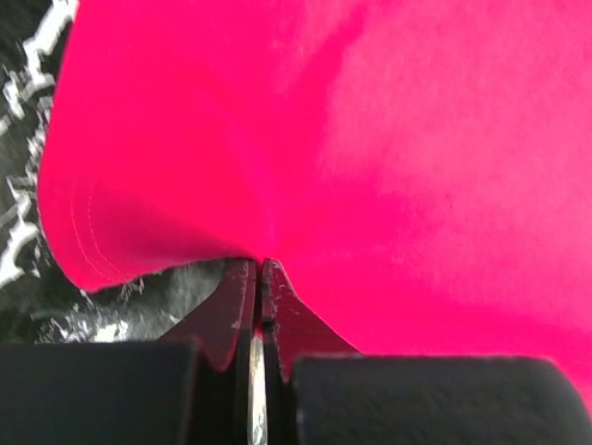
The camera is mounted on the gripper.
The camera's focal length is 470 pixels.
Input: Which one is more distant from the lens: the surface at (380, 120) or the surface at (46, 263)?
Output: The surface at (380, 120)
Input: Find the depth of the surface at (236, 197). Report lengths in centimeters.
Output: 18.6 cm
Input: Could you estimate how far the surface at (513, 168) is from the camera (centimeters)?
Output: 26.1 cm
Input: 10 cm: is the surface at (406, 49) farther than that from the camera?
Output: Yes
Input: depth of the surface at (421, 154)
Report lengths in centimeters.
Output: 23.3 cm
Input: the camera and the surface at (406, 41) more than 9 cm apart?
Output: Yes
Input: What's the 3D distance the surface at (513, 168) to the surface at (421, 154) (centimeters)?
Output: 6.4 cm
